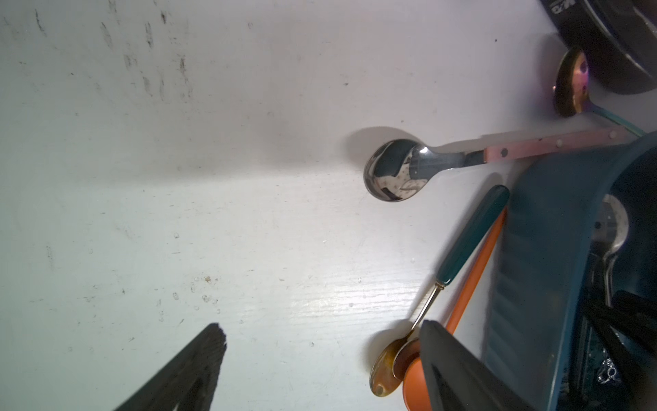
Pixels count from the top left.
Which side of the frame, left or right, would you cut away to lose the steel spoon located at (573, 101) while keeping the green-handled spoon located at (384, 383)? Right
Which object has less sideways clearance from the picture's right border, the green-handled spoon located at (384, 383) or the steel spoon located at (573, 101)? The steel spoon
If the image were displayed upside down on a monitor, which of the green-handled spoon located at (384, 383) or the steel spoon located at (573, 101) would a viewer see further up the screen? The green-handled spoon
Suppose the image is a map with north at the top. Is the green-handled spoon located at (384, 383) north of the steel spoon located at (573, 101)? No
